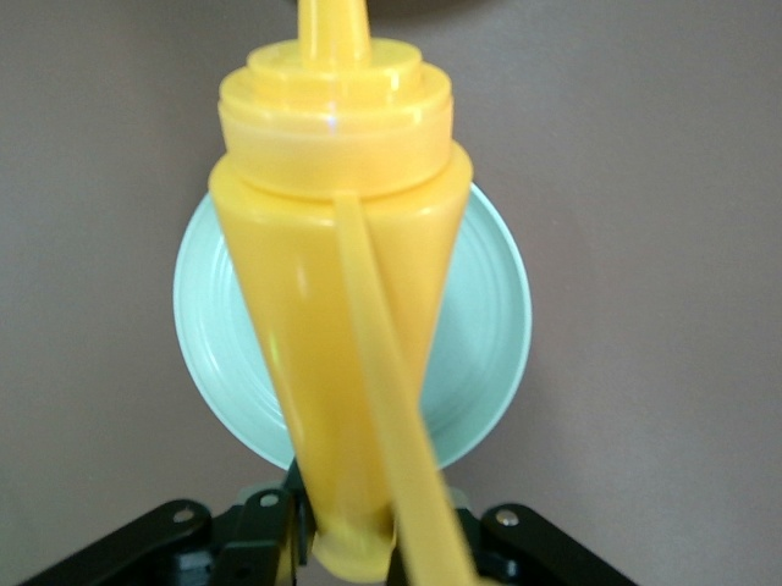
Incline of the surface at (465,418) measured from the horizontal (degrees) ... 36
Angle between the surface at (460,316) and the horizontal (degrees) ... 13
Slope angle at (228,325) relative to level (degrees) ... 23
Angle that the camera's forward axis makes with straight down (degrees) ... 15
